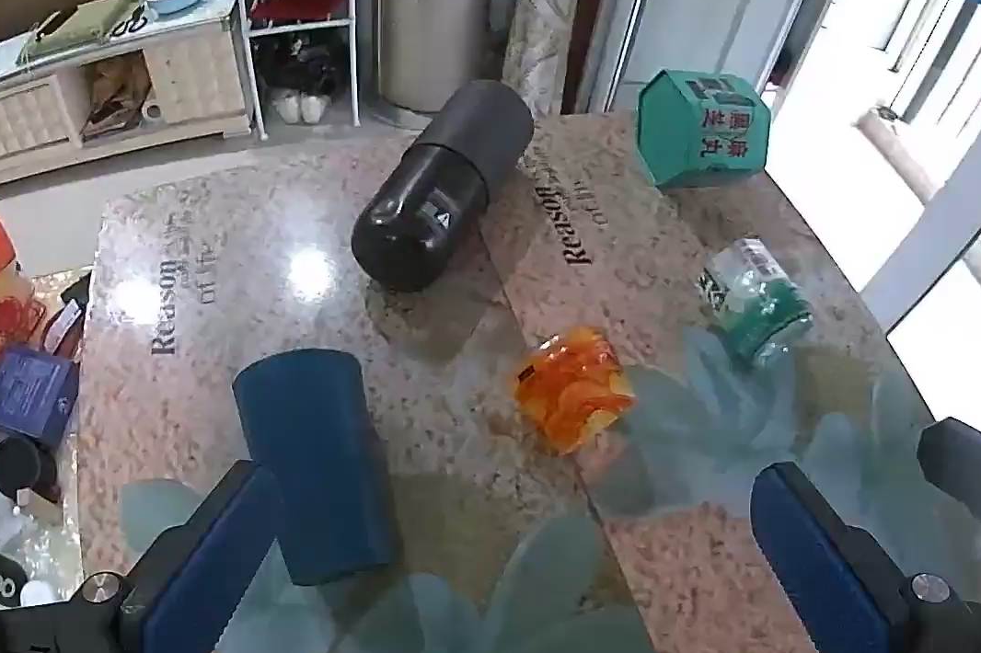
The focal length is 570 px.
To bring the black cylinder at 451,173 to the teal box at 701,123, should the robot move it toward the left or the right side of the image? Answer in JSON.
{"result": "right"}

Is the black cylinder narrow enough to fit in a gripper that opens to 10 centimetres? Answer in JSON.
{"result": true}

